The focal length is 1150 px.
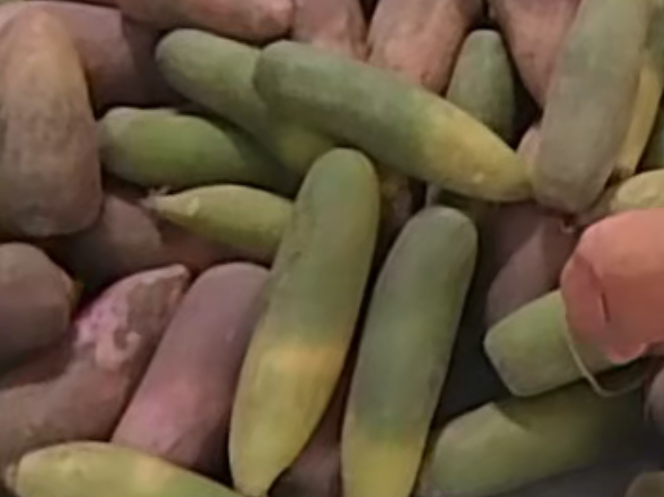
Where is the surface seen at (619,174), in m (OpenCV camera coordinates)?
(0.184, -0.048, 0.727)

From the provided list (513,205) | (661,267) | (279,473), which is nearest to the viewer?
(661,267)

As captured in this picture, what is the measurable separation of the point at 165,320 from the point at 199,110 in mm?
150

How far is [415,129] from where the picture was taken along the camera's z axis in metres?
0.709

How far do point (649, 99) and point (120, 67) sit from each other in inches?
14.53

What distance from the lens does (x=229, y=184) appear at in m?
0.768

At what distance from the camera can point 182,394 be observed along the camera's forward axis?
70.9 cm

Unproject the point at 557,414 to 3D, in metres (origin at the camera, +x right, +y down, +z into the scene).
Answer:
(0.135, 0.101, 0.683)

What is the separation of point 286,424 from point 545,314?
6.47 inches

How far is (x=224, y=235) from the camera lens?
758 millimetres

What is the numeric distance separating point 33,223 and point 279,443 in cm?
20.7

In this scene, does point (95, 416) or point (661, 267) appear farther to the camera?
point (95, 416)

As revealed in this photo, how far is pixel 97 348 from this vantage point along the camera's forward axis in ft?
2.412

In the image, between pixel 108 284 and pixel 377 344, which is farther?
pixel 108 284

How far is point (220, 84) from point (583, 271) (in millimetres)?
331

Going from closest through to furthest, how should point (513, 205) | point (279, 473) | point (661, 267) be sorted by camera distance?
point (661, 267) < point (279, 473) < point (513, 205)

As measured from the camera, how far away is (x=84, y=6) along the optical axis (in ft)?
2.852

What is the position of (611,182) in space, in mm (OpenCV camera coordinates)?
(179, -43, 725)

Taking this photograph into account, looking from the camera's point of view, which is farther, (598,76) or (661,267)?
(598,76)

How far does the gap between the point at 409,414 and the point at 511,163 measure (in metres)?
0.172

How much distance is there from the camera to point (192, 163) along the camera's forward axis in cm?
79.3

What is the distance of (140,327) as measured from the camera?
751 mm

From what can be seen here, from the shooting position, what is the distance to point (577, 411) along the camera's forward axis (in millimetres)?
683
